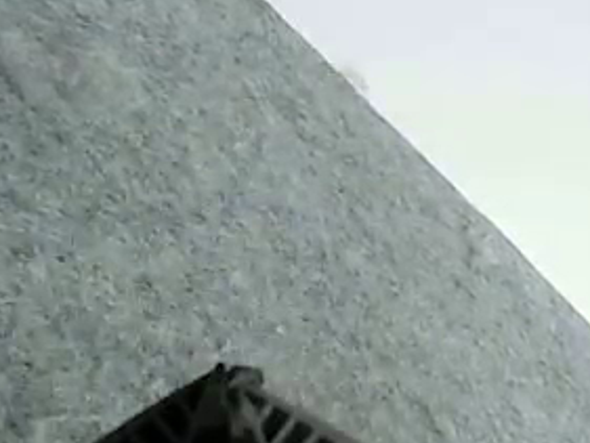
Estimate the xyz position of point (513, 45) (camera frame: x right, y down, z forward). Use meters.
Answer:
(0.098, -0.079, 0.430)

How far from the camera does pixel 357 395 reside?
313mm

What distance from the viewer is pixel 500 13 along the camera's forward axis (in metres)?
0.423

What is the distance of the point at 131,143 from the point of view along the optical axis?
30.4cm

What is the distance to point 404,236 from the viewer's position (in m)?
0.404

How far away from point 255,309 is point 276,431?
7.28 inches

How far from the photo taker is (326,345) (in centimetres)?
31.7

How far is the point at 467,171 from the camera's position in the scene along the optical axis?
0.466 meters

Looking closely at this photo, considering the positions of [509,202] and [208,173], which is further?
[509,202]

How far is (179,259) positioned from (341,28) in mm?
190

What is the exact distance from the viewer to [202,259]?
0.973ft

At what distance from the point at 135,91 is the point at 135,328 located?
99 millimetres

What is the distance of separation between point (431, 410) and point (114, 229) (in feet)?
0.454

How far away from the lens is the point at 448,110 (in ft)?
1.481

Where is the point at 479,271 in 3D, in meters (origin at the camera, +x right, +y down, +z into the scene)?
(0.085, 0.023, 0.436)

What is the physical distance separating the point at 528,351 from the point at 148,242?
0.212 meters

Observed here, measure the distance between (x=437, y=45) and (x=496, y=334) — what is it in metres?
0.134

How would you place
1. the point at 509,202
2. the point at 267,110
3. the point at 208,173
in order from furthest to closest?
the point at 509,202, the point at 267,110, the point at 208,173

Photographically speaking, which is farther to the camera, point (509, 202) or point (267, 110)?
point (509, 202)

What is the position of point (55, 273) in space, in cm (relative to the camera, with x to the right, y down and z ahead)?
(-6.3, 1.4, 24.9)

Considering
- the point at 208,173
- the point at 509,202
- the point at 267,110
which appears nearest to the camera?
the point at 208,173

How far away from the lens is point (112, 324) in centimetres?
25.2
